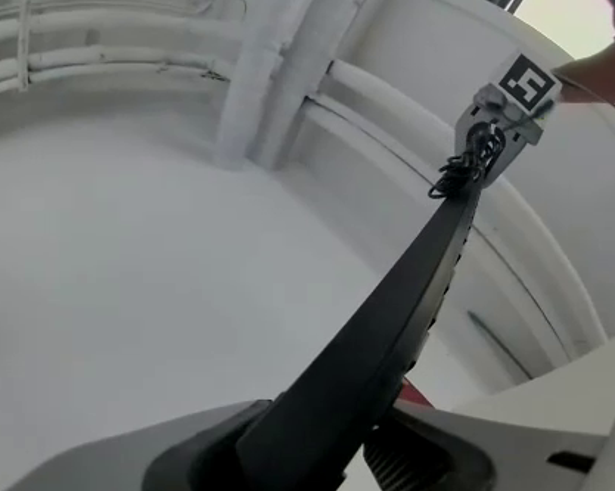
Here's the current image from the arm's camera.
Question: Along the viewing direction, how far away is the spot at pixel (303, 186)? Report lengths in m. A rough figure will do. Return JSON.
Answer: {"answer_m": 1.07}

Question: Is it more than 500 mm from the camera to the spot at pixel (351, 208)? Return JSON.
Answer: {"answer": true}

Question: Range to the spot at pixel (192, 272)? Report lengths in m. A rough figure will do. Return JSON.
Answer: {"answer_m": 0.51}

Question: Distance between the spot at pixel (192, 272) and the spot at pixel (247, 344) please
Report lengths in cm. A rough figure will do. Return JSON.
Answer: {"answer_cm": 23}

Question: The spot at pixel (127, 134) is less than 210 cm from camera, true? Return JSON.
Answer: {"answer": true}

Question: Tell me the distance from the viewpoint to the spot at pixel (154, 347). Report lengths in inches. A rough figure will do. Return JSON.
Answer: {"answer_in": 14}

